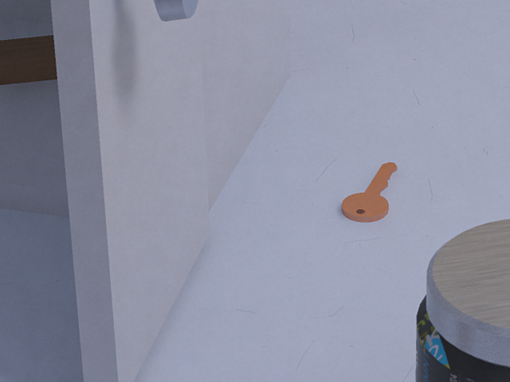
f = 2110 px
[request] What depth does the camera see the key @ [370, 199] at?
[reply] Approx. 935 mm.
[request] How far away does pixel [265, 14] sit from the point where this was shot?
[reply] Approx. 986 mm.
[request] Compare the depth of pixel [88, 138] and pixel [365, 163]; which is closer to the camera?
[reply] Pixel [88, 138].
